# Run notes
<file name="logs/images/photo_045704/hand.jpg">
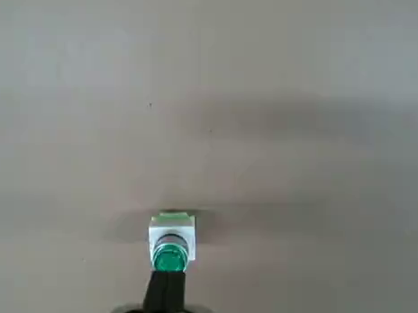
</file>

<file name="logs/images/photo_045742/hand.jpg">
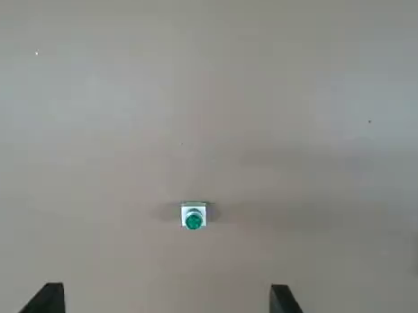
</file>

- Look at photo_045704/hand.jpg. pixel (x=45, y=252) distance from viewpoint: 31.5 cm.
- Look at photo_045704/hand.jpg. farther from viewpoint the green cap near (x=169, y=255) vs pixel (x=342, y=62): Pixel (x=342, y=62).
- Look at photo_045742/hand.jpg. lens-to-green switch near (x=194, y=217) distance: 52.5 cm.
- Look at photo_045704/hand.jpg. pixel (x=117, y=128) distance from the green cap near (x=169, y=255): 11.8 cm.
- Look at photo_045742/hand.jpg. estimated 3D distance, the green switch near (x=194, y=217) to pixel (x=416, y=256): 38.7 cm.
